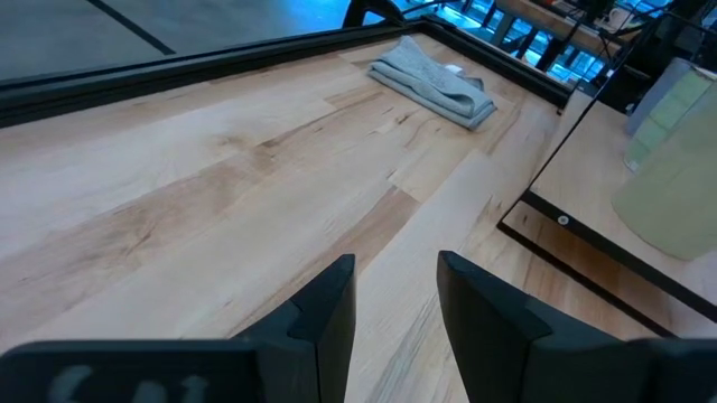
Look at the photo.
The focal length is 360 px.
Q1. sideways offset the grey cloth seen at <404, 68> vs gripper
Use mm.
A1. 44mm to the right

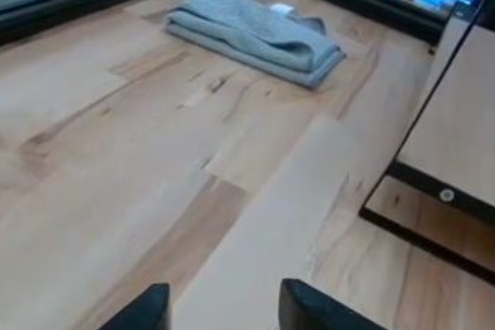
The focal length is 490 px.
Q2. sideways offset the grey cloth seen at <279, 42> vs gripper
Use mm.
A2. 83mm to the right

